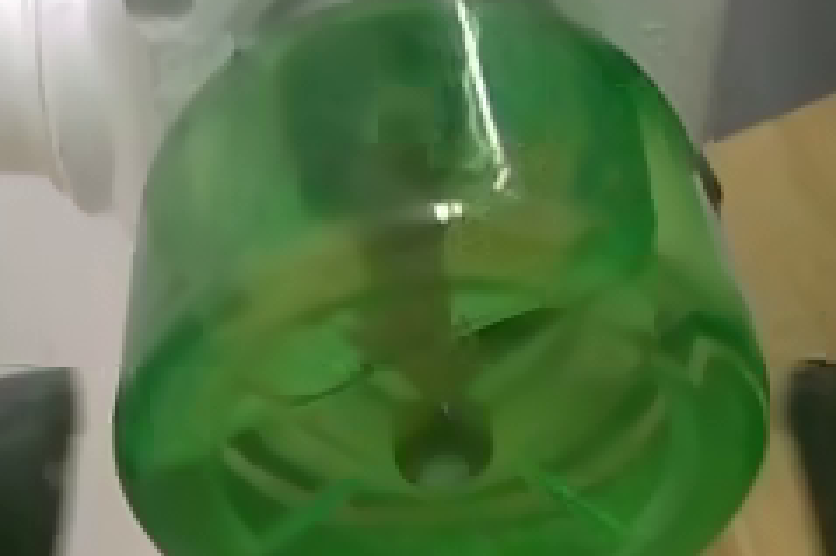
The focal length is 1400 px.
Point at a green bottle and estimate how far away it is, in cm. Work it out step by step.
Location: (442, 372)
Endpoints: (118, 426), (715, 227)
Apparent span = √((715 − 118)² + (426 − 227)²) = 629 px
Real span ≈ 4.2 cm
Distance = focal length × real span ÷ apparent span = 1400 × 4.2 ÷ 629 = 9.3 cm
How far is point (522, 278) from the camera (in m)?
0.086
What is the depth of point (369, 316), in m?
0.087
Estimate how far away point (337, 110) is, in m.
0.096
